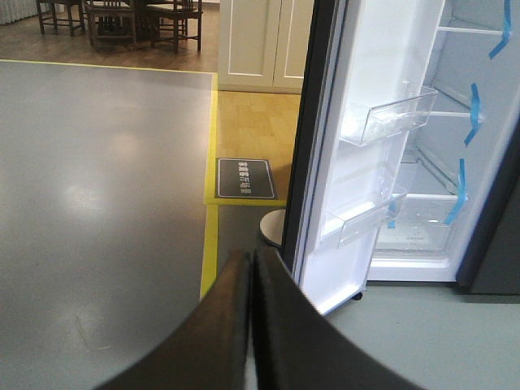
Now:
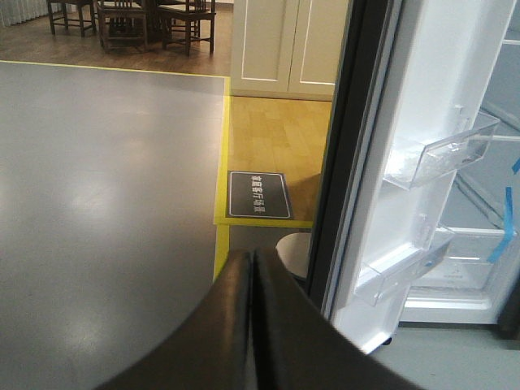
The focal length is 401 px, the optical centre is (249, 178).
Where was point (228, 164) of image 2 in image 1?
[216, 152]
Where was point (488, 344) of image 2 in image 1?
[448, 298]
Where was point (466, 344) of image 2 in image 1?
[428, 298]
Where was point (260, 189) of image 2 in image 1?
[246, 174]
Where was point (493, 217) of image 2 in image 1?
[449, 186]
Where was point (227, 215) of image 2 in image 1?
[216, 196]
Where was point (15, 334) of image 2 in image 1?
[25, 297]
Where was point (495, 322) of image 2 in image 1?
[454, 279]
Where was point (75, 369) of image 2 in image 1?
[82, 323]
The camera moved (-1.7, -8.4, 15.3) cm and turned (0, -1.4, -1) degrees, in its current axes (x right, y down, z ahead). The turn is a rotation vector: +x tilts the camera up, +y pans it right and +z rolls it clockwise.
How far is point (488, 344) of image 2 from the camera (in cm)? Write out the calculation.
Match in image 1: (448, 298)
Lens distortion: small
Without the rotation = (448, 298) rotated by (0, 1.4, 1) degrees = (458, 303)
Parallax in y = 303 − 344 = -41 px
Pixels from centre = 303 − 178 = 125 px
Depth = (focal length × move down − pixels from centre × move ahead) / parallax = (401 × (-8.4) − 125 × 15.3) / (-41) = (-3368.4 − 1912.5) / (-41) = -5280.9 / (-41) = 128.8 cm
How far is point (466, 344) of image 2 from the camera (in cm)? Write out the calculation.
Match in image 1: (428, 298)
Lens distortion: small
Without the rotation = (428, 298) rotated by (0, 1.4, 1) degrees = (438, 303)
Parallax in y = 303 − 344 = -41 px
Pixels from centre = 303 − 178 = 125 px
Depth = (focal length × move down − pixels from centre × move ahead) / parallax = (401 × (-8.4) − 125 × 15.3) / (-41) = (-3368.4 − 1912.5) / (-41) = -5280.9 / (-41) = 128.8 cm
